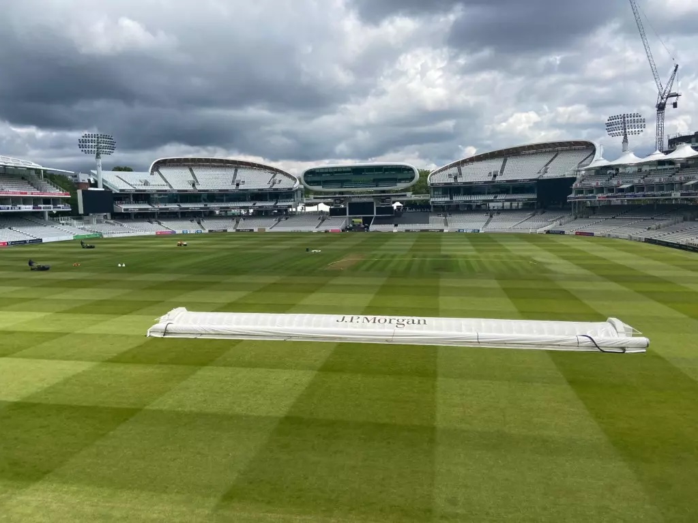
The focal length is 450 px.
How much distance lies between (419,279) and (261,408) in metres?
20.6

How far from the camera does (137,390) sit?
12.9 m

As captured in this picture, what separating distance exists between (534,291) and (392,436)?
1913 centimetres

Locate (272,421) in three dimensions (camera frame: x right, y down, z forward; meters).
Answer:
(-1.86, 3.89, 11.01)

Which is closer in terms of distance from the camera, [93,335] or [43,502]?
[43,502]

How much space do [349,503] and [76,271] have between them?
1428 inches

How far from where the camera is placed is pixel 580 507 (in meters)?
7.81

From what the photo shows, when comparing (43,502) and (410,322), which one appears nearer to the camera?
(43,502)

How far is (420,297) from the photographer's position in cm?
2500

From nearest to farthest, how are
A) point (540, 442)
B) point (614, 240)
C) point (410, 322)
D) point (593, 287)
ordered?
point (540, 442) → point (410, 322) → point (593, 287) → point (614, 240)

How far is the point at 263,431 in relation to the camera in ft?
34.5

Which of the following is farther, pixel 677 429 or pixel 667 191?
pixel 667 191

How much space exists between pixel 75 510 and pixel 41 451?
2.62m

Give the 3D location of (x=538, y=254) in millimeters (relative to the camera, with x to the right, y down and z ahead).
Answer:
(18679, -658, 44547)

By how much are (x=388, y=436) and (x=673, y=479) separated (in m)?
5.50

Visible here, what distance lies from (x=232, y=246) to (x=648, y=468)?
55.0m

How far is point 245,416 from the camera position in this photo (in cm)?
1127

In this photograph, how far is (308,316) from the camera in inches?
719

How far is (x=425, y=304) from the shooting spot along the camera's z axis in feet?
76.4

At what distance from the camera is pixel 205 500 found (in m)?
8.10

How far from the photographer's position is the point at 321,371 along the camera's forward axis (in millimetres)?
14209

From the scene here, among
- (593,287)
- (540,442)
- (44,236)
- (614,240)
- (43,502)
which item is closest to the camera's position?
(43,502)

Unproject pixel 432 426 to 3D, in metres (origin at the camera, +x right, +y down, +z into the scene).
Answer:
(1.97, 3.91, 10.70)
